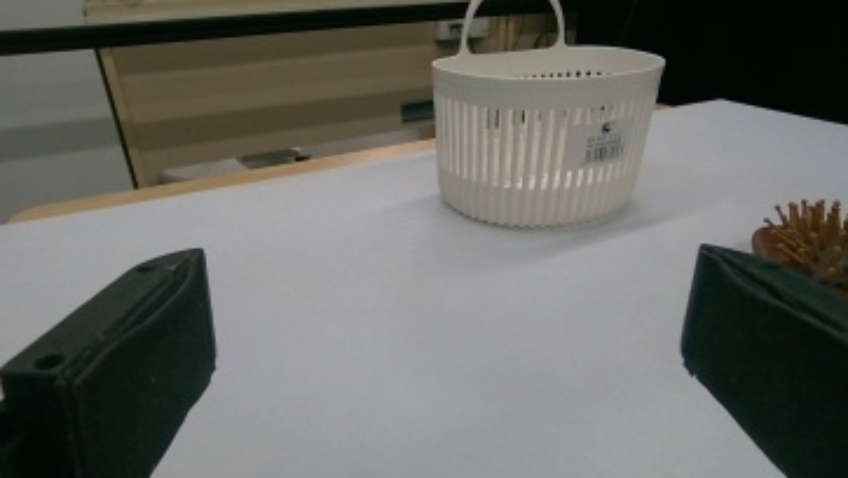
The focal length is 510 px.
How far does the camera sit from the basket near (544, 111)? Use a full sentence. The depth of the basket near (544, 111) is 30.3 centimeters.
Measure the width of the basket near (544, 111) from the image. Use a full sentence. Side to side, the width of the basket near (544, 111) is about 14.2 centimeters.
